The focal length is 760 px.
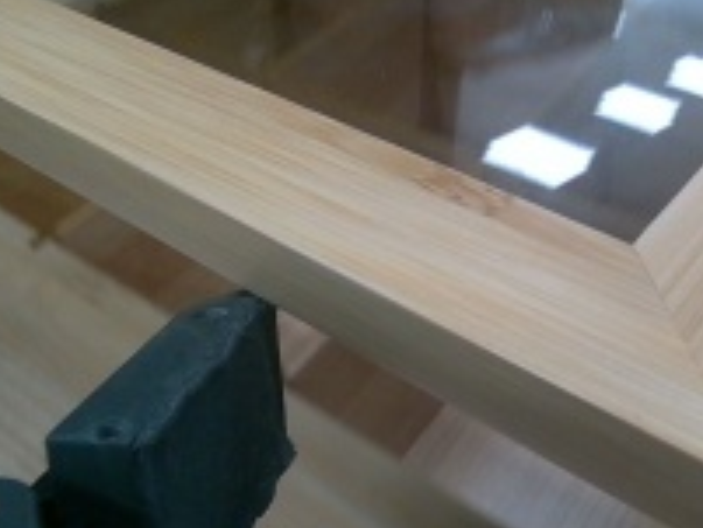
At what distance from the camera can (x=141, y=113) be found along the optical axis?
111mm

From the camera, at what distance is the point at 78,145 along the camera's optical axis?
0.109 metres

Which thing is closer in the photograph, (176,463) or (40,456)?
(176,463)

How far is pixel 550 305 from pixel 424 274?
14 millimetres

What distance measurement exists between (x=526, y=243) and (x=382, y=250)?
0.016m

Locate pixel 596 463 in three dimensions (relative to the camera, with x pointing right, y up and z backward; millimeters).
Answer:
(24, -20, -72)

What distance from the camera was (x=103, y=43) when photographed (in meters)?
0.135

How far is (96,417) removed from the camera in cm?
6.9

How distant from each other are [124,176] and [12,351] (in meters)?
0.183

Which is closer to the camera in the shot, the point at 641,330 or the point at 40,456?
the point at 641,330

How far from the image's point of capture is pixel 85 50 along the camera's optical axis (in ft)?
0.432

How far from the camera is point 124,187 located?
0.107 metres

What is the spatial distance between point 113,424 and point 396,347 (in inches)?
1.18

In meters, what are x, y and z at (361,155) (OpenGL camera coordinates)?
(0.002, 0.014, -0.101)

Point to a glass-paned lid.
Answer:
(459, 75)

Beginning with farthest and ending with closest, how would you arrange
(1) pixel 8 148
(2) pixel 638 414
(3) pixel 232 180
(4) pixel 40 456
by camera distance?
(4) pixel 40 456, (1) pixel 8 148, (3) pixel 232 180, (2) pixel 638 414

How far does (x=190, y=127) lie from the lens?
0.108m

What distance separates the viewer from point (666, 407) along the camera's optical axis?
2.67 inches
